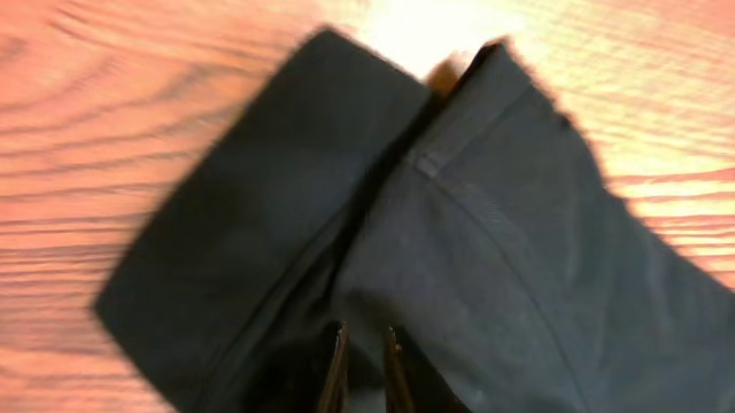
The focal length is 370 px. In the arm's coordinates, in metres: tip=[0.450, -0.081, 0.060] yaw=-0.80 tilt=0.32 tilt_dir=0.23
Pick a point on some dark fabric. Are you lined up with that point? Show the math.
Dark fabric: at (376, 211)
Spot straight below the gripper: (341, 260)
Offset right in the picture ≈ 0.014 m
Offset up in the picture ≈ 0.021 m
Picture right, in the arm's axes = (cos(yaw), sin(yaw)) = (cos(-0.80), sin(-0.80)) = (0.697, -0.717)
Picture up, in the arm's axes = (-sin(yaw), cos(yaw)) = (0.717, 0.697)
Move = offset right × picture right + offset up × picture up = 0.014 × (0.697, -0.717) + 0.021 × (0.717, 0.697) = (0.025, 0.005) m
New position = tip + move = (0.450, -0.081) + (0.025, 0.005) = (0.475, -0.076) m
Length of the move = √(0.025² + 0.005²) = 0.025 m
Lined up (within 0.02 m)? 0.025 ≥ 0.02, so no
